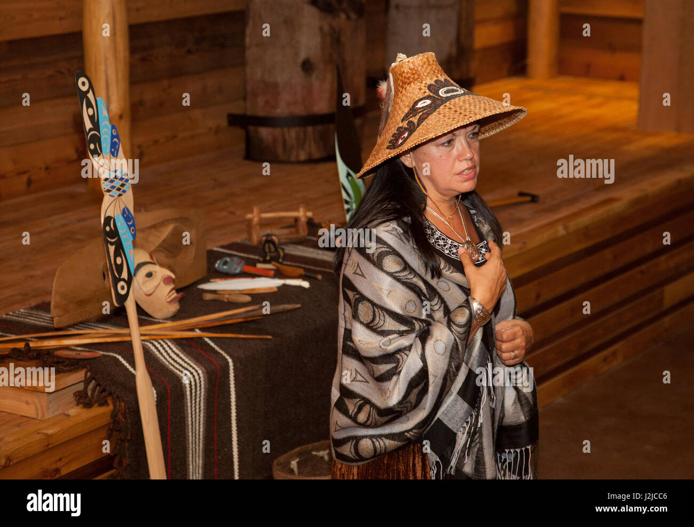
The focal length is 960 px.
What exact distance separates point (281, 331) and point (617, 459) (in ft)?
5.46

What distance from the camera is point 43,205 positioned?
462 cm

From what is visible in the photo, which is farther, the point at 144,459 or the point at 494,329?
the point at 144,459

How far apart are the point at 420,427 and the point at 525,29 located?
6704 mm

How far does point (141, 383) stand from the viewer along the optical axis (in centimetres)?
210

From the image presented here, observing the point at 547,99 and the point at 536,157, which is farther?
the point at 547,99

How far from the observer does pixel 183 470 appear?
2.79 meters

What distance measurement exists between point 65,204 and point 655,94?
11.9 feet

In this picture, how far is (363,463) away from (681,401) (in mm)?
2700

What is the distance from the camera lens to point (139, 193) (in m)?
4.84

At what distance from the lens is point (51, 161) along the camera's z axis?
495cm

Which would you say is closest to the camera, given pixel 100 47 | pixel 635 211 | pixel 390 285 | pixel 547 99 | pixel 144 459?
pixel 390 285

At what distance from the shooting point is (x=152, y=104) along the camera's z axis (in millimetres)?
5438

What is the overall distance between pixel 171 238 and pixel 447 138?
4.80 ft

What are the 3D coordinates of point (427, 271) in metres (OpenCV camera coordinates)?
(0.17, 0.02, 2.04)

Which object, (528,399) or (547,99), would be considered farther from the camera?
(547,99)

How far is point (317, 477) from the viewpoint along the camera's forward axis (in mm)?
2773

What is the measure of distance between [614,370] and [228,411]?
2490 mm

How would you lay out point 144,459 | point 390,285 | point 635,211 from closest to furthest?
1. point 390,285
2. point 144,459
3. point 635,211

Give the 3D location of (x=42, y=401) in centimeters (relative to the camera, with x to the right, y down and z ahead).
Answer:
(-83, 37, 262)

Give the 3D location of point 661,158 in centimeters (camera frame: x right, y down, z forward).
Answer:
(175, -59, 537)

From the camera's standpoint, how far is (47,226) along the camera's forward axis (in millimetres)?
4277
